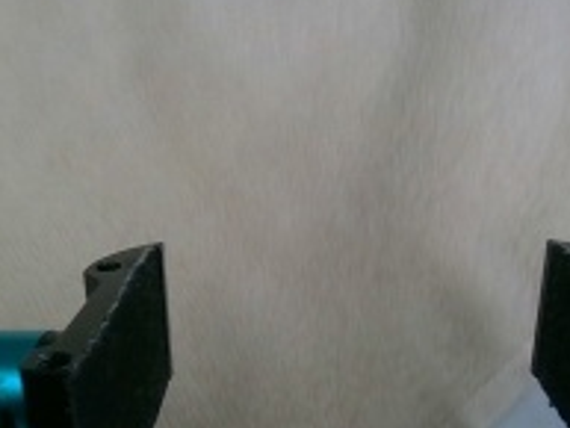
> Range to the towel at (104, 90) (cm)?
It's 15.8cm away.
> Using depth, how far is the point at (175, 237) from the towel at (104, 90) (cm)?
It comes to 4.5cm.
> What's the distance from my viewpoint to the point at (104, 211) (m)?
It's about 0.142m away.
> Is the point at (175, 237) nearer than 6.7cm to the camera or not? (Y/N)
N
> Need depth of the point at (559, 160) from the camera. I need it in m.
About 0.147m from the camera.
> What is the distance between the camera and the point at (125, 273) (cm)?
Roughly 9.1cm from the viewpoint.
